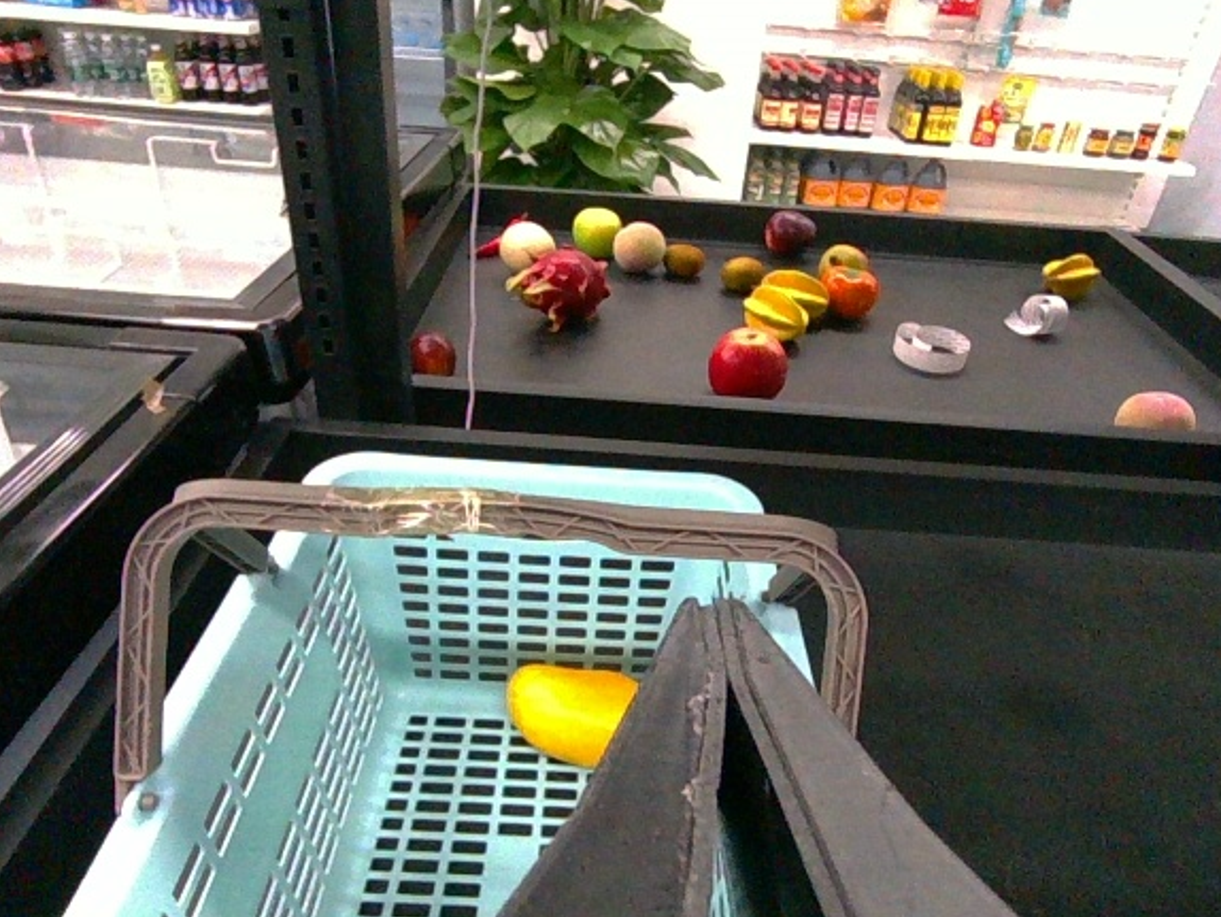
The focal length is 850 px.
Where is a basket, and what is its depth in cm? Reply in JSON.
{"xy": [347, 807], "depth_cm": 53.0}
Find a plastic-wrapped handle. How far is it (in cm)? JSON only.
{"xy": [224, 509], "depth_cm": 32.3}
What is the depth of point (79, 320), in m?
0.781
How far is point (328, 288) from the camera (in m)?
0.752
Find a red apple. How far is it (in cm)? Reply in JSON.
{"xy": [747, 362], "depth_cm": 101.7}
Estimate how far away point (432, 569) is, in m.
0.573
